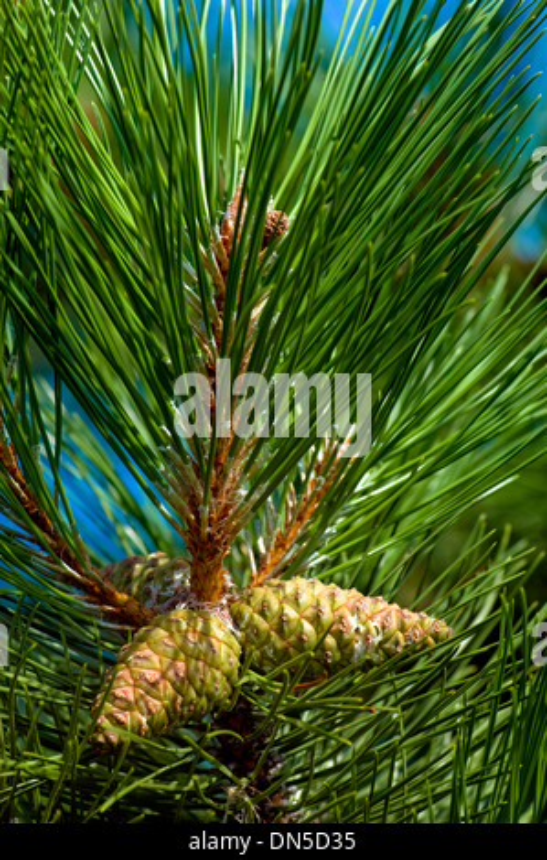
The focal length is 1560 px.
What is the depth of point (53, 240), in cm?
47.4
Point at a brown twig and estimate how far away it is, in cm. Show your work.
Position in the image: (222, 473)
Endpoints: (203, 601), (240, 180)
Apparent size = sqrt((240 - 203)^2 + (601 - 180)^2) = 423 px
Physical size ≈ 13.6 cm
Distance = focal length * physical size / apparent size = 1560 * 13.6 / 423 = 50.2 cm
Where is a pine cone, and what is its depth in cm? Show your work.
Position in the image: (326, 626)
Endpoints: (233, 617), (449, 634)
Apparent size = sqrt((449 - 233)^2 + (634 - 617)^2) = 217 px
Physical size ≈ 7.0 cm
Distance = focal length * physical size / apparent size = 1560 * 7.0 / 217 = 50.3 cm
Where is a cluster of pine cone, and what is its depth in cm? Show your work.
Position in the image: (233, 630)
Endpoints: (108, 674), (441, 623)
Apparent size = sqrt((441 - 108)^2 + (674 - 623)^2) = 337 px
Physical size ≈ 10.8 cm
Distance = focal length * physical size / apparent size = 1560 * 10.8 / 337 = 50.0 cm
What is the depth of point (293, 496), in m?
0.548
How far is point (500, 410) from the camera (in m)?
0.540
